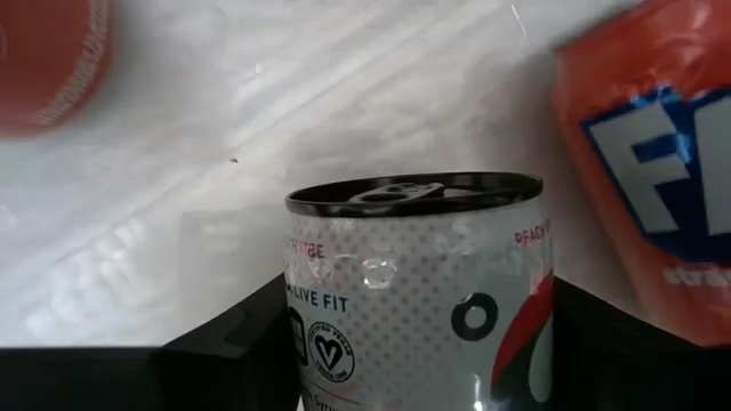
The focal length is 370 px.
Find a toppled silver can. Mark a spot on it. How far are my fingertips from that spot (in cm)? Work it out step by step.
Where the fingertips would meet: at (402, 273), depth ≈ 11.0 cm
Toppled silver can: at (417, 284), depth ≈ 5.8 cm
Forward = object depth − fingertip depth = 5.8 − 11.0 = -5.2 cm
Right of the fingertips ≈ -0.2 cm
Down from the fingertips ≈ -0.7 cm
Distance = √(forward² + right² + down²) = √((-5.2)² + (-0.2)² + (-0.7)²) = 5.3 cm
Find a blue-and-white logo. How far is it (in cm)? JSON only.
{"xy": [645, 171], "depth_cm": 7.7}
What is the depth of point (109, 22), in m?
0.094
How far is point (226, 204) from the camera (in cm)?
11.1
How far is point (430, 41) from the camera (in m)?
0.112
